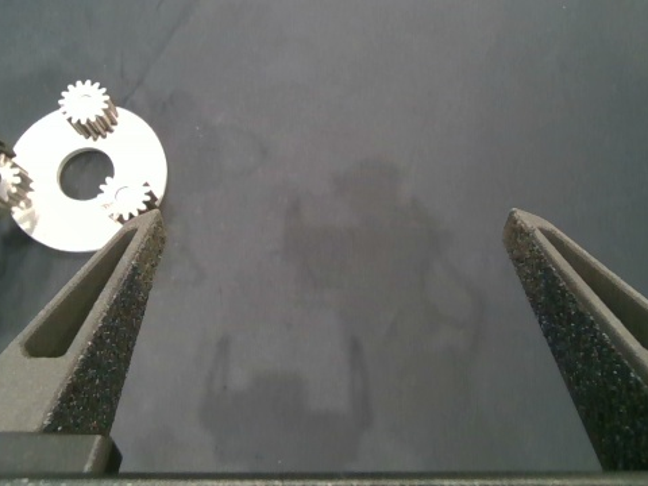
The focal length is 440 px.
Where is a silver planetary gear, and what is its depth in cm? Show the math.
Position in the image: (127, 201)
Edges: (98, 196), (156, 205)
Apparent size = √((156 - 98)² + (205 - 196)²) = 59 px
True size ≈ 5.0 cm
Depth = focal length · true size / apparent size = 440 · 5.0 / 59 = 37.3 cm
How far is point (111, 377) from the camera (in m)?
0.089
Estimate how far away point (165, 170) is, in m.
0.385
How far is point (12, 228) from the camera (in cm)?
37.1
